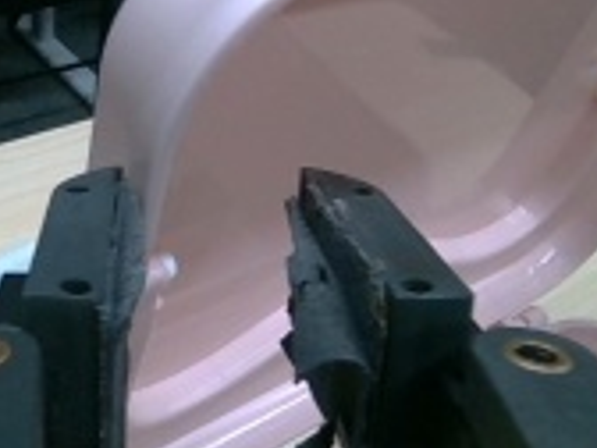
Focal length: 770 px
I want to know how far the point at (x=126, y=72) is from the camera. (Unit: inches) No need to be exact. Spell it out.
Four inches

Check: the point at (x=360, y=421) nearer than 6.3 inches to camera?
Yes

Which is further off, the point at (x=250, y=428) or the point at (x=94, y=282)?
The point at (x=250, y=428)

What's the spatial distance between the point at (x=360, y=421) and the point at (x=47, y=62) (inches)? No need to be exact. Spell it out.
Seventy-five inches

Camera-to-point at (x=47, y=62) range (inches)? No need to be exact. Spell it out.
Seventy-two inches

How big is the depth gap between the point at (x=396, y=151) and the point at (x=332, y=240) (inches)? No need to be exact. Spell it out.
Five inches

How much distance lies between the point at (x=250, y=428) and the point at (x=332, y=240), point to point (inches)? No need to be exact. Spell it out.
Five inches

